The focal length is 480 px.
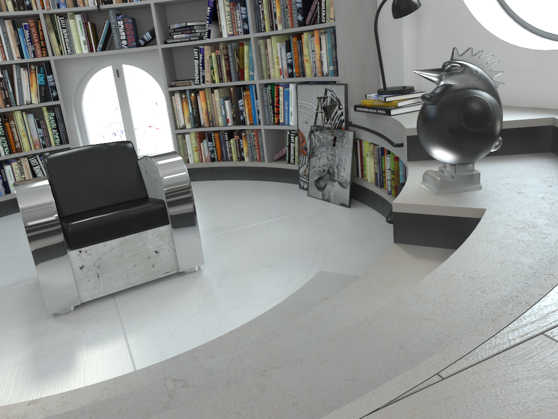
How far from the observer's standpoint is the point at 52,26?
4.20 meters

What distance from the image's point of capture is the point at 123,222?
246 centimetres

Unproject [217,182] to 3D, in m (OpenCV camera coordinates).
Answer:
(-0.58, -0.12, 4.56)

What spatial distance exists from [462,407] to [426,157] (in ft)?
6.54

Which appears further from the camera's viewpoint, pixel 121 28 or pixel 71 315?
pixel 121 28

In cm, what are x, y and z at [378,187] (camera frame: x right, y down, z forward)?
(68, -5, 328)

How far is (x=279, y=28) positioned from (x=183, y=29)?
97cm

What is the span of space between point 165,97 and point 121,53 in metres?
0.58

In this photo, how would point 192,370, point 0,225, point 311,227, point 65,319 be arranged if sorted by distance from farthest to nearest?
1. point 0,225
2. point 311,227
3. point 65,319
4. point 192,370

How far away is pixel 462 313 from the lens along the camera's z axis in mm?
1120

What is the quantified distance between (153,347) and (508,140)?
193 cm

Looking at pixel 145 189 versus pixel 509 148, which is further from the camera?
pixel 145 189

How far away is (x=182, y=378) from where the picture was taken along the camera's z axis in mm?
1273

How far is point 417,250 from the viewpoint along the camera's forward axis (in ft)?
6.16

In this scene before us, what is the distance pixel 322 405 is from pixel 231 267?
187 centimetres

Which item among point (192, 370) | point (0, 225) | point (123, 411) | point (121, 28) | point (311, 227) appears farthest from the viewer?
point (121, 28)

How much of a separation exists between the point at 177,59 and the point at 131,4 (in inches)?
25.3

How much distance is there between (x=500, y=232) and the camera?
153 cm

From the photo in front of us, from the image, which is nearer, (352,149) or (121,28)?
(352,149)

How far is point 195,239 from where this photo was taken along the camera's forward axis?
2.65 metres

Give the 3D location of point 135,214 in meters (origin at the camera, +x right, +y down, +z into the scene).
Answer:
(-0.74, 0.10, 2.48)

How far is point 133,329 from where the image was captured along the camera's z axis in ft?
7.21

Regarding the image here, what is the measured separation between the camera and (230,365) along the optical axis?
1307 mm
